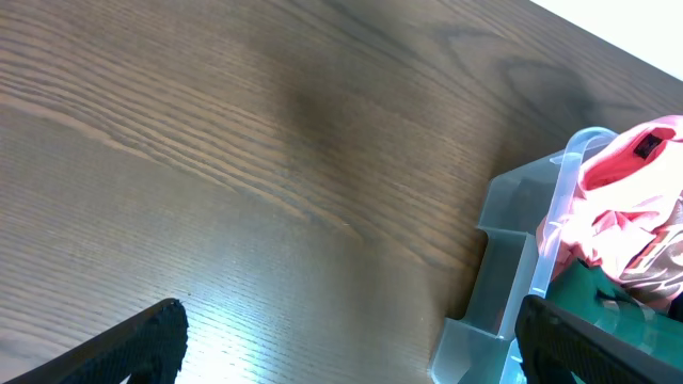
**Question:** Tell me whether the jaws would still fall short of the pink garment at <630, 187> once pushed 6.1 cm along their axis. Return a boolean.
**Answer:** true

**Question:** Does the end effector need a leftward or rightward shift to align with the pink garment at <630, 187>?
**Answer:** The answer is right.

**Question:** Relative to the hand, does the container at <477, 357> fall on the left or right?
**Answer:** Hmm, right.

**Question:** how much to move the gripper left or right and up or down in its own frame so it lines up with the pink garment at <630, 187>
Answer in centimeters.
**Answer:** It's 20.4 cm to the right and 3.1 cm down.

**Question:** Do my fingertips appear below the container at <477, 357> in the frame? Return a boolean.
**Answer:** False.

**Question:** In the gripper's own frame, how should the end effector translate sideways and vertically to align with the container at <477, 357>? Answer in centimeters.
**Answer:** The in-plane displacement from the gripper axis to the container at <477, 357> amounts to 11.9 cm to the right and 19.2 cm down.

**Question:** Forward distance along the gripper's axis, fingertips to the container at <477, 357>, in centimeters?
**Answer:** Roughly 13.8 cm.

